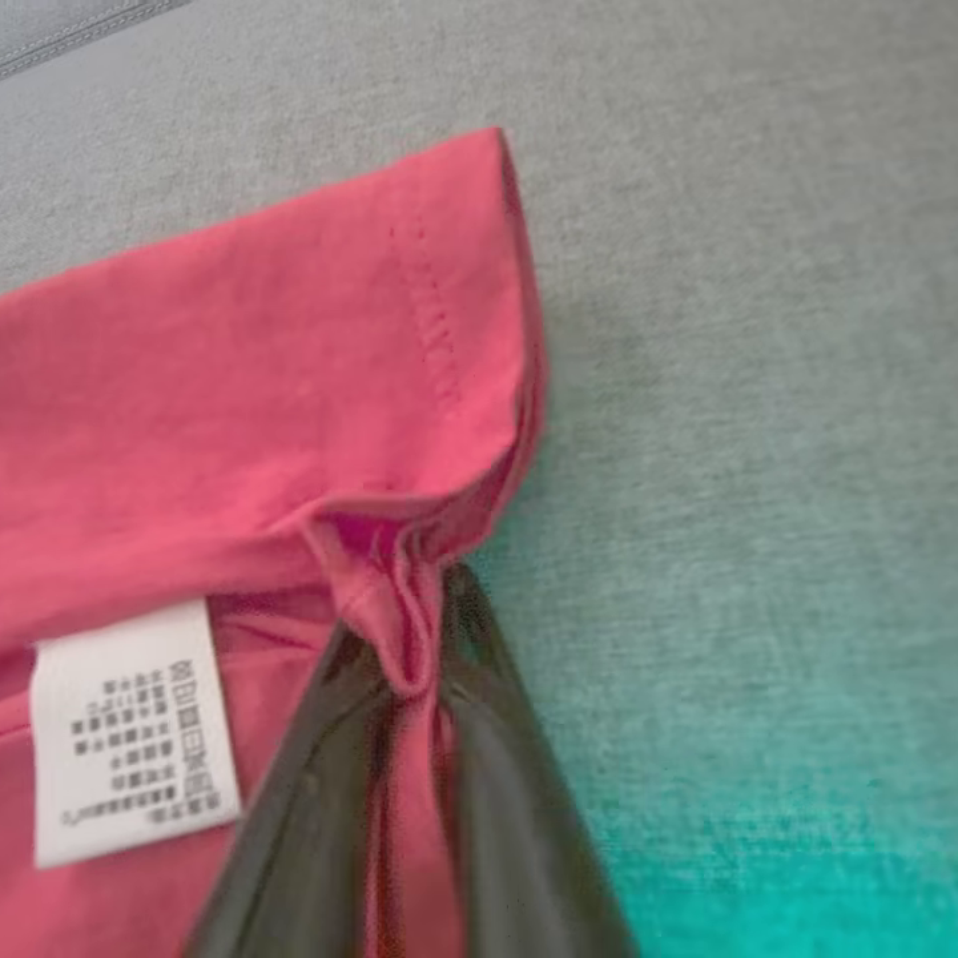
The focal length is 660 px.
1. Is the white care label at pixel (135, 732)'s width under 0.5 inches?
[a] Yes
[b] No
[b] No
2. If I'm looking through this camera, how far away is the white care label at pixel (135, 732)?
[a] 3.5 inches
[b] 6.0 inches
[a] 3.5 inches
